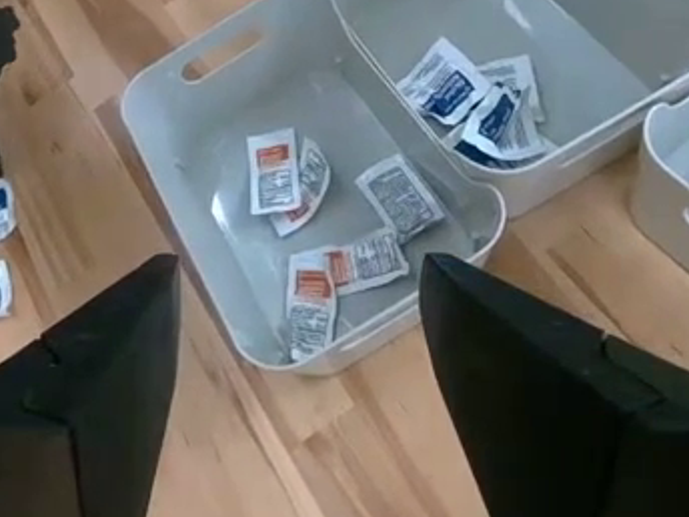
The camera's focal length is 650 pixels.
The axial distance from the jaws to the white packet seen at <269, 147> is 0.303 m.
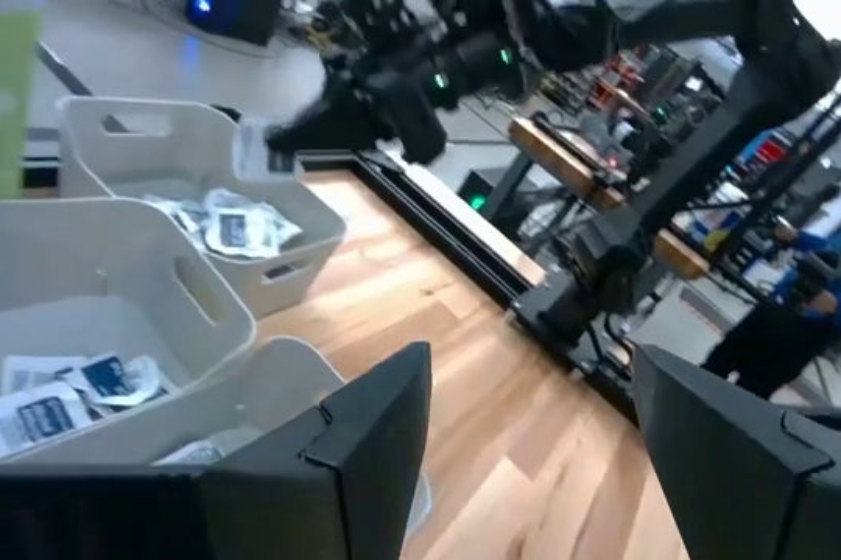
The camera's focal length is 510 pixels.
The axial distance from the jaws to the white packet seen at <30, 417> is 0.123 m.
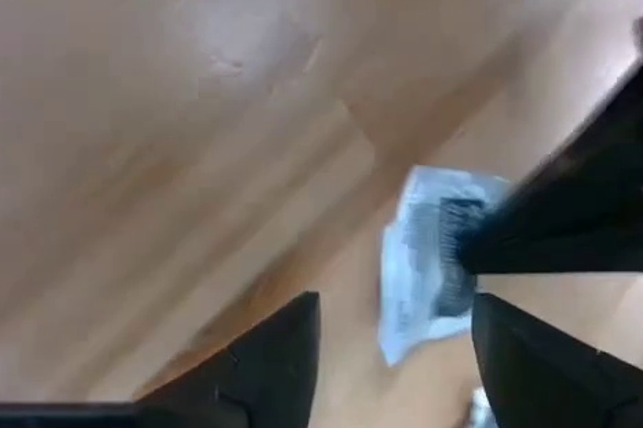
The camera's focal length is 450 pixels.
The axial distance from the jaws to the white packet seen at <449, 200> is 0.031 m.
